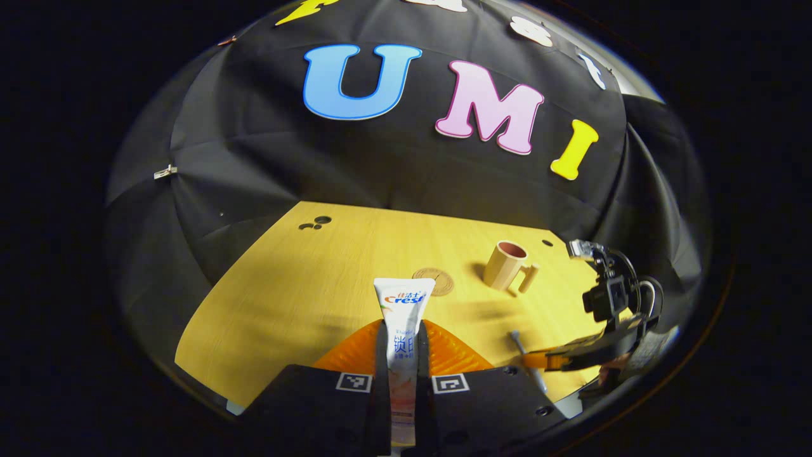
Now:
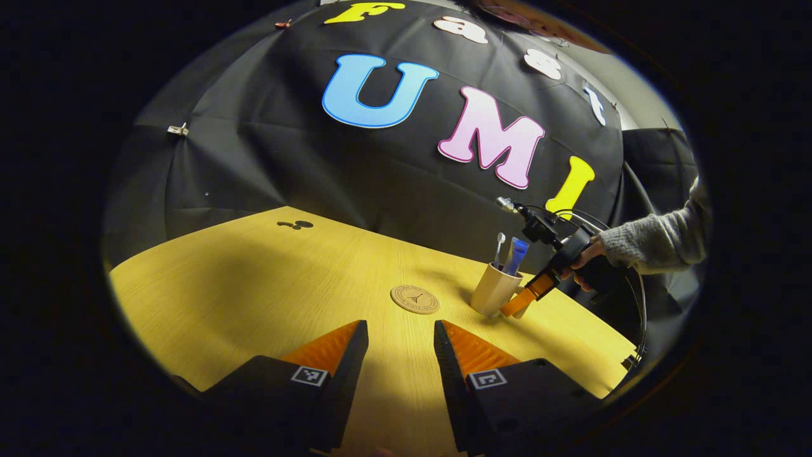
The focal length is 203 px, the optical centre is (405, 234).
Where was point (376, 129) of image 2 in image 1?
[369, 119]
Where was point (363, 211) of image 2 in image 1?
[374, 194]
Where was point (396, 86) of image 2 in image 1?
[379, 71]
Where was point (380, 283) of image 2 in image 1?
[401, 270]
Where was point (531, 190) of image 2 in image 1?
[535, 154]
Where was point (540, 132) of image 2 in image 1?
[540, 98]
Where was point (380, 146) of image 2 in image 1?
[376, 133]
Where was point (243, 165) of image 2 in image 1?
[246, 177]
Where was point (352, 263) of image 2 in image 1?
[376, 255]
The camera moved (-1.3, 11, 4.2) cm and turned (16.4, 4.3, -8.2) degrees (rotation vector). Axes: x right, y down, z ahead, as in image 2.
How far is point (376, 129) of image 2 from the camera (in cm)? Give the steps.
Same point in image 1: (369, 119)
Lens distortion: too large to triangulate
Depth: about 51.6 cm
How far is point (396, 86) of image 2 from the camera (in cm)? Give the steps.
Same point in image 1: (379, 71)
Lens distortion: too large to triangulate
Depth: about 45.7 cm
